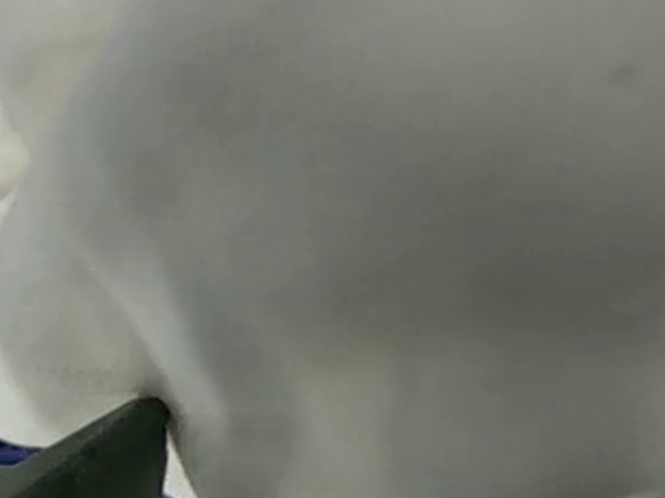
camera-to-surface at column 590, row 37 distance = 10.9 centimeters
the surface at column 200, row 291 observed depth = 12.9 centimeters
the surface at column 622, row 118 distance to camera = 11.0 centimeters
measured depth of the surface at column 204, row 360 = 13.1 centimeters
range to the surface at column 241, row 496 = 13.4 centimeters
